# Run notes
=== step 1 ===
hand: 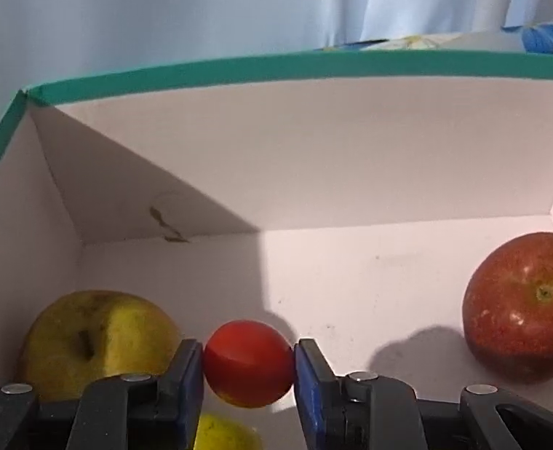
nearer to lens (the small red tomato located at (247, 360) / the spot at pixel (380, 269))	the small red tomato located at (247, 360)
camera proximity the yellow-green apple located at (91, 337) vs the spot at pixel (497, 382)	the yellow-green apple located at (91, 337)
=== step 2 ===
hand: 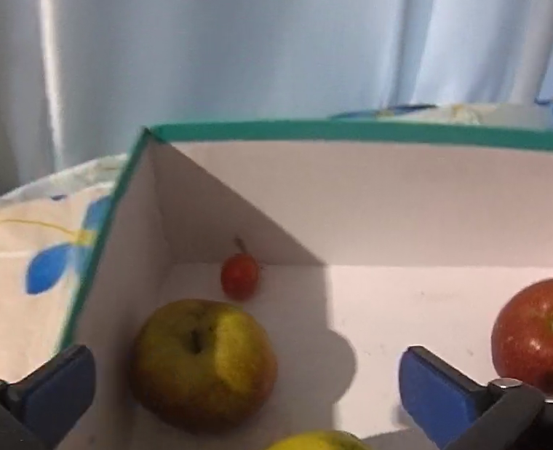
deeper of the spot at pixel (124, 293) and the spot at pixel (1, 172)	the spot at pixel (1, 172)
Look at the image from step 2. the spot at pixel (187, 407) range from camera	22.5 centimetres
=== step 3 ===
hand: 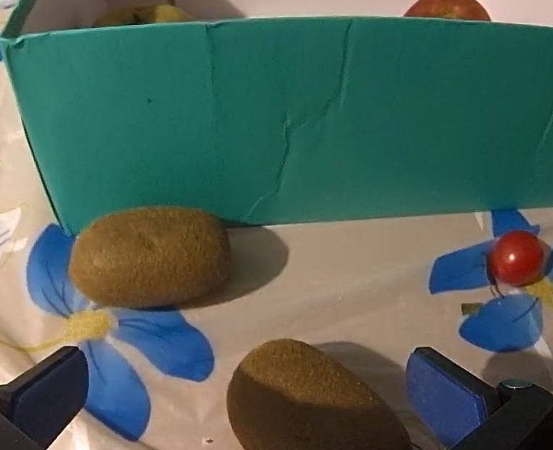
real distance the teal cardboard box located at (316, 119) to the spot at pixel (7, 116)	20.6 centimetres
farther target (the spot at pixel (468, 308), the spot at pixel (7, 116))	the spot at pixel (7, 116)
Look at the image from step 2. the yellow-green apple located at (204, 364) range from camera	22.9 centimetres
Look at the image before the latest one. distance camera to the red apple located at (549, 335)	24.9 centimetres
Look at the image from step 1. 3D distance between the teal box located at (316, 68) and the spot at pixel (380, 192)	8.1 centimetres
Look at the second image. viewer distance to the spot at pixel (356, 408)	27.1 centimetres
